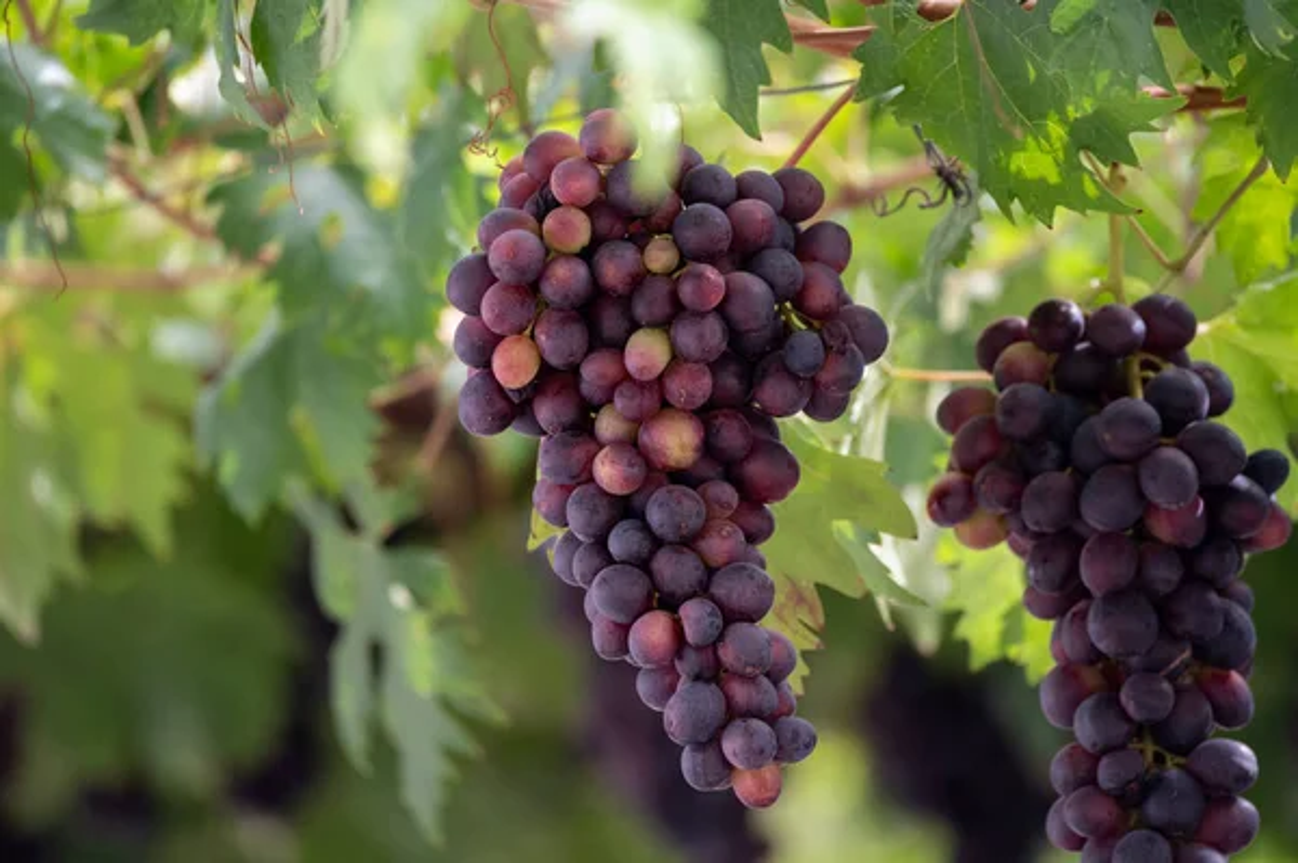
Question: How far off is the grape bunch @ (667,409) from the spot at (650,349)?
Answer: 19 millimeters

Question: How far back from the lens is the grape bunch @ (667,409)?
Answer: 741 millimeters

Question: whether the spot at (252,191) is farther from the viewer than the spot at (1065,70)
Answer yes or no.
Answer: yes

